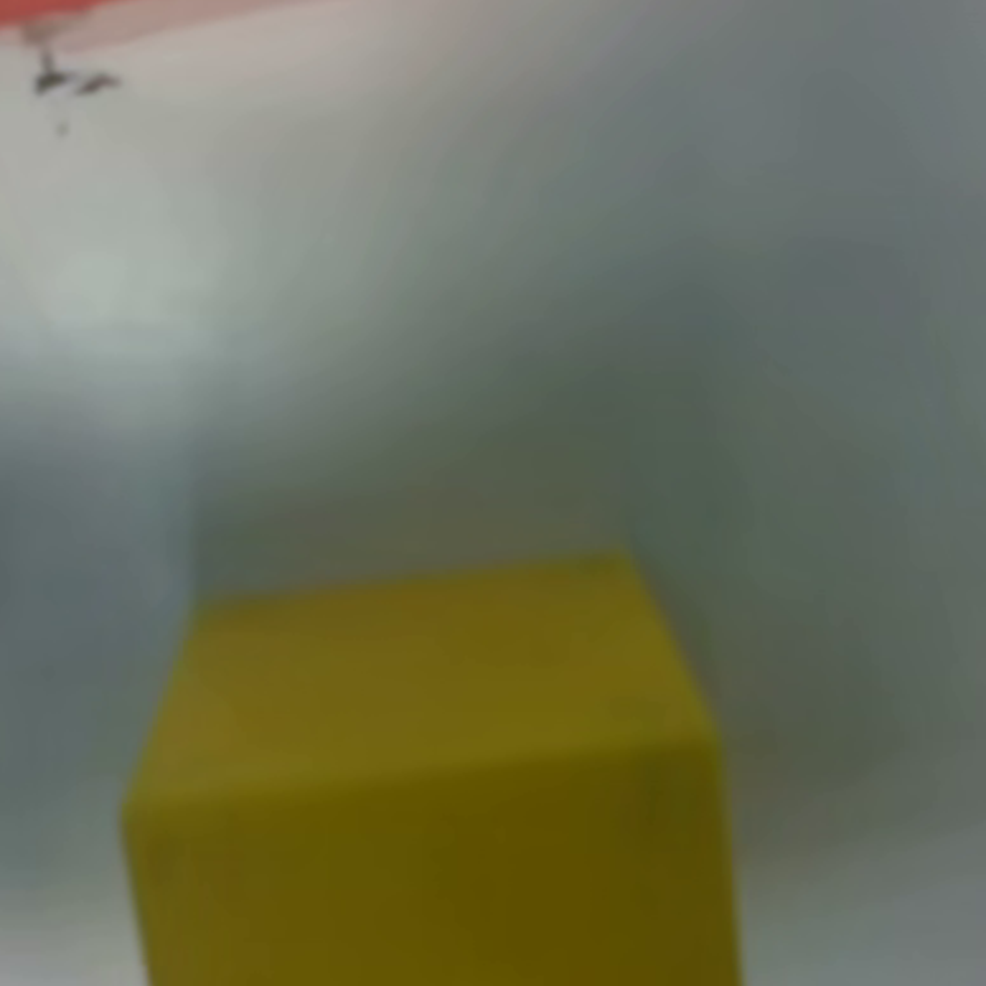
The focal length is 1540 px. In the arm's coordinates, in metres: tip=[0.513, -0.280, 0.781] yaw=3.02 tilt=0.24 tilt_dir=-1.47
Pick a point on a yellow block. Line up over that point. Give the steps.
Yellow block: at (420, 804)
Going straight down, the gripper lands at: (444, 824)
Offset right in the image ≈ -0.002 m
Offset up in the image ≈ 0.008 m
Image right, in the arm's axes = (cos(yaw), sin(yaw)) = (cos(3.02), sin(3.02)) = (-0.993, 0.121)
Image up, in the arm's axes = (-sin(yaw), cos(yaw)) = (-0.121, -0.993)
Move = offset right × image right + offset up × image up = -0.002 × (-0.993, 0.121) + 0.008 × (-0.121, -0.993) = (0.001, -0.008) m
Target = tip + move = (0.513, -0.280) + (0.001, -0.008) = (0.514, -0.288) m
Distance to move = √(0.001² + (-0.008)²) = 0.008 m
Lined up to begin with (within 0.02 m)? 0.008 < 0.02, so yes
